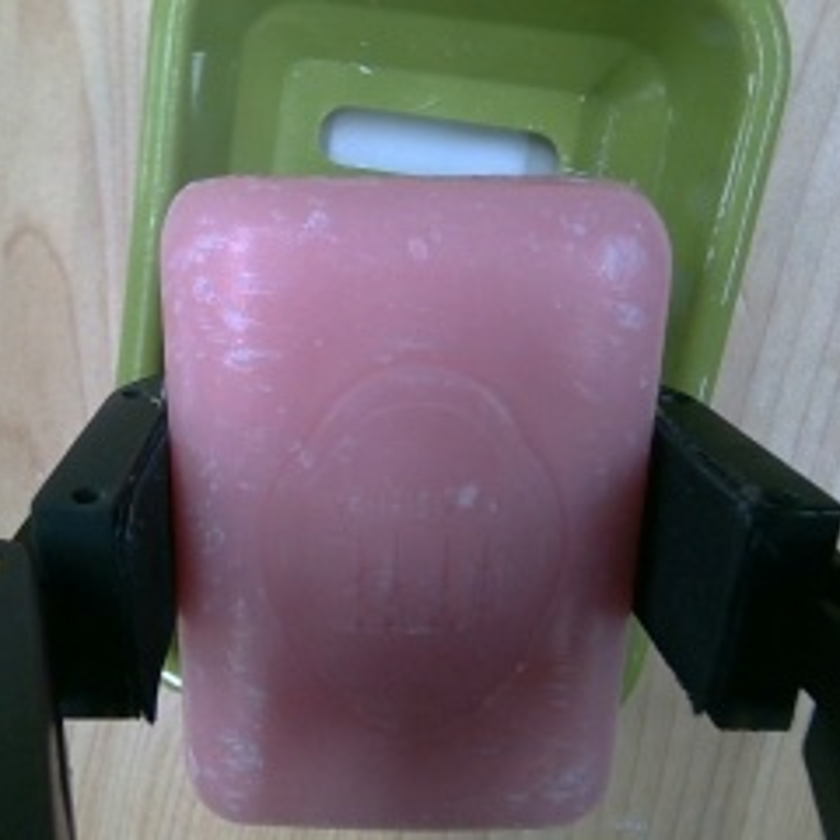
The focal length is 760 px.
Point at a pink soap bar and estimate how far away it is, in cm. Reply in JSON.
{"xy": [414, 320], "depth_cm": 7.1}
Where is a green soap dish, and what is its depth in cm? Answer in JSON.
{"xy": [635, 85], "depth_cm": 12.4}
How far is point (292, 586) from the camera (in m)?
0.077
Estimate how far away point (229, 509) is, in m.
0.077
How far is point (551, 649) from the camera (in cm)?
7.8
